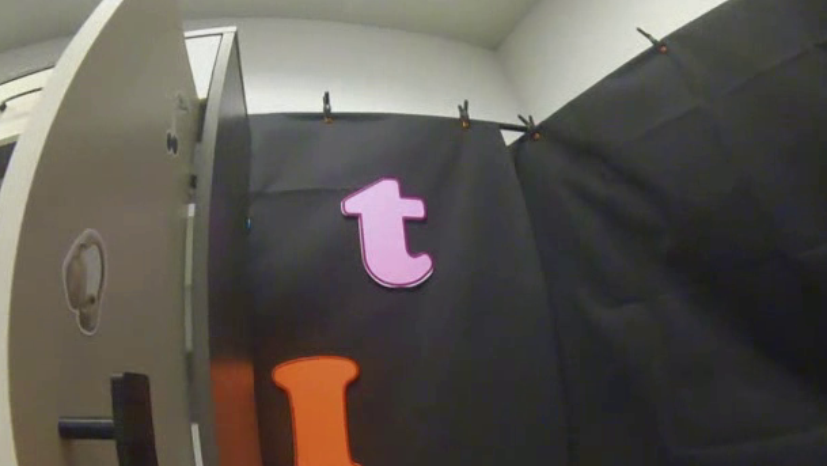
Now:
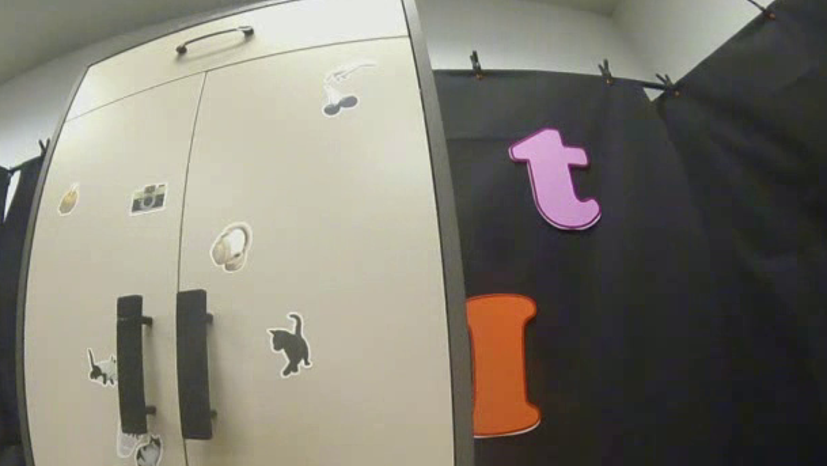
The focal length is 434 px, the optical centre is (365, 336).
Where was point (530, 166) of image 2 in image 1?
[361, 220]
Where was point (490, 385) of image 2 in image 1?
[311, 446]
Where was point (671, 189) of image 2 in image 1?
[517, 238]
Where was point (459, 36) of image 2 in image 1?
[326, 73]
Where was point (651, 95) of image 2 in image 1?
[508, 139]
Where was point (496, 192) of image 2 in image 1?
[321, 249]
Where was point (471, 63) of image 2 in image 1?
[323, 105]
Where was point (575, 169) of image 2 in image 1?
[409, 222]
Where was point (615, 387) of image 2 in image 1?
[446, 447]
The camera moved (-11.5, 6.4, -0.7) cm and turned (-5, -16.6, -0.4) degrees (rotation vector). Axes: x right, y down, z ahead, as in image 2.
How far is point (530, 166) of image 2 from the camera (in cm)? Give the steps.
Match in image 1: (361, 220)
Lens distortion: too large to triangulate
Depth by eye ≈ 81.8 cm
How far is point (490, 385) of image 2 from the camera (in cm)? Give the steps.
Match in image 1: (311, 446)
Lens distortion: too large to triangulate
Depth by eye ≈ 78.3 cm
